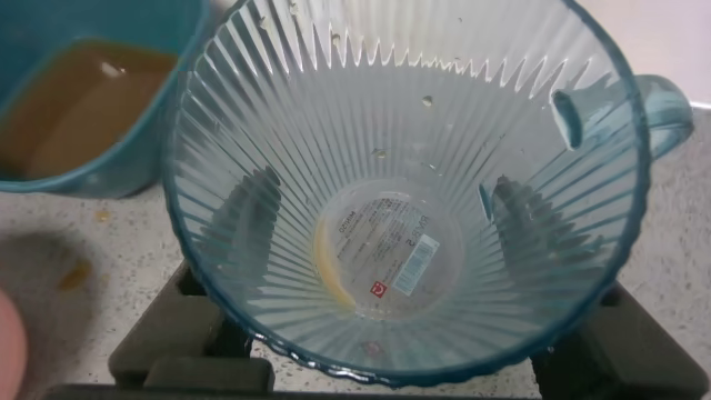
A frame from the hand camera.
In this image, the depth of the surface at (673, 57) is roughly 32.3 cm.
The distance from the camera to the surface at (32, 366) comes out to 23.4 cm.
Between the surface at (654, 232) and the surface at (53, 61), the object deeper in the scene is the surface at (53, 61).
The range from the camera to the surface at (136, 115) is 32.3 cm.
